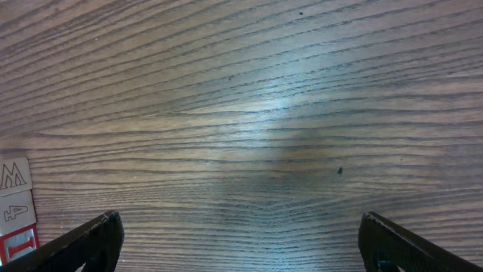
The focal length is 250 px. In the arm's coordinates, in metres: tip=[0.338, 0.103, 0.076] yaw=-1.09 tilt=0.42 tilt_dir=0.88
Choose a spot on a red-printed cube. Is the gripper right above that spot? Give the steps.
Red-printed cube: pixel (19, 242)
Going straight down, the gripper lands at: (259, 177)
Gap right in the image: about -0.204 m
Gap up in the image: about -0.063 m
Image right, in the arm's axes = (cos(yaw), sin(yaw)) = (cos(-1.09), sin(-1.09)) = (0.462, -0.887)
Image up, in the arm's axes = (-sin(yaw), cos(yaw)) = (0.887, 0.462)
Move = gap right * image right + gap up * image up = -0.204 * (0.462, -0.887) + (-0.063) * (0.887, 0.462) = (-0.150, 0.152) m
Target = tip + move = (0.338, 0.103) + (-0.150, 0.152) = (0.188, 0.255) m
Distance to move = sqrt((-0.150)^2 + 0.152^2) = 0.214 m
Lined up (within 0.02 m)? 0.214 >= 0.02, so no
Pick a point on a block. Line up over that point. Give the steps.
Block: pixel (16, 181)
Going straight down, the gripper lands at: (259, 177)
Gap right in the image: about -0.210 m
Gap up in the image: about -0.012 m
Image right, in the arm's axes = (cos(yaw), sin(yaw)) = (cos(-1.09), sin(-1.09)) = (0.462, -0.887)
Image up, in the arm's axes = (-sin(yaw), cos(yaw)) = (0.887, 0.462)
Move = gap right * image right + gap up * image up = -0.210 * (0.462, -0.887) + (-0.012) * (0.887, 0.462) = (-0.108, 0.181) m
Target = tip + move = (0.338, 0.103) + (-0.108, 0.181) = (0.230, 0.284) m
Distance to move = sqrt((-0.108)^2 + 0.181^2) = 0.211 m
Lined up before moving (within 0.02 m)? 0.211 >= 0.02, so no
